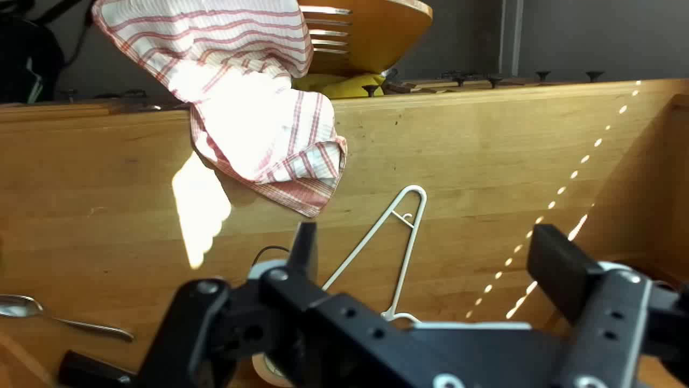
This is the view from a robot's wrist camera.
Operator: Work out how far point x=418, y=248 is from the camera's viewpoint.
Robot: 64.5cm
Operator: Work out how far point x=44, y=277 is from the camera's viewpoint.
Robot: 59.4cm
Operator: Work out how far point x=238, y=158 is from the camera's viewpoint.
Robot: 54.5cm
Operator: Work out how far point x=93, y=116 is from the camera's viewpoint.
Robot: 53.0cm
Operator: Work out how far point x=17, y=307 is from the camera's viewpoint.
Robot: 59.8cm
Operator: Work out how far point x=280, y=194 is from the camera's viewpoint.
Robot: 58.6cm
